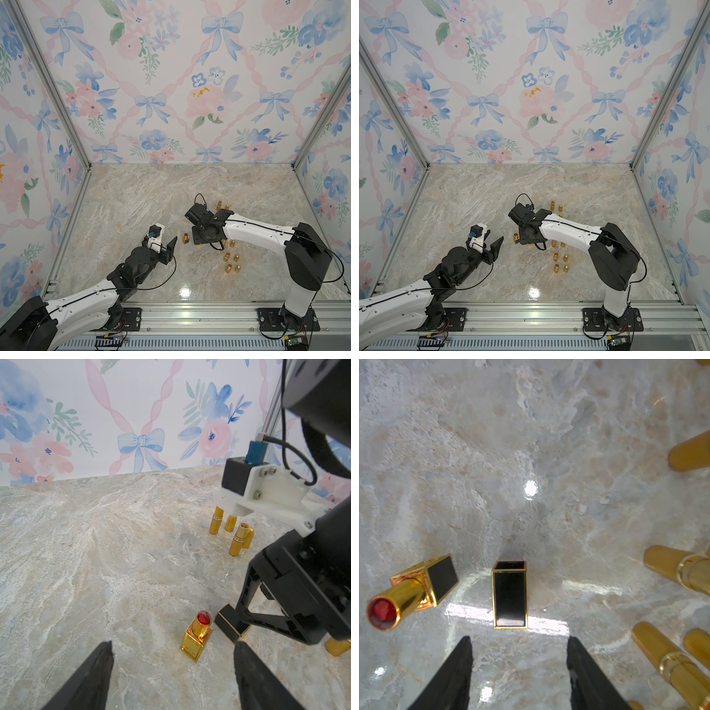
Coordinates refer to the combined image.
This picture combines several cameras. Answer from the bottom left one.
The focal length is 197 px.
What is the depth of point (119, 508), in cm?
43.6
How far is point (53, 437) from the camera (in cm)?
46.2
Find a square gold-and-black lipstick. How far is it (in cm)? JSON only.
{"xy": [196, 635], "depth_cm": 20.3}
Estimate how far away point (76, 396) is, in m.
0.44
